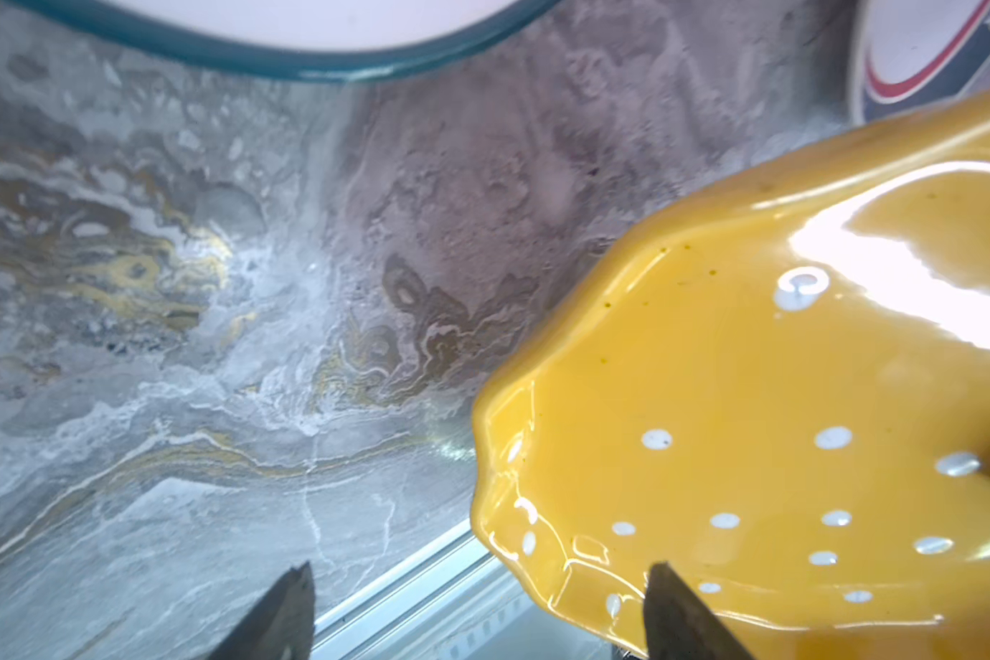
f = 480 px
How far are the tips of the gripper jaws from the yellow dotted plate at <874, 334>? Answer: about 9.6 cm
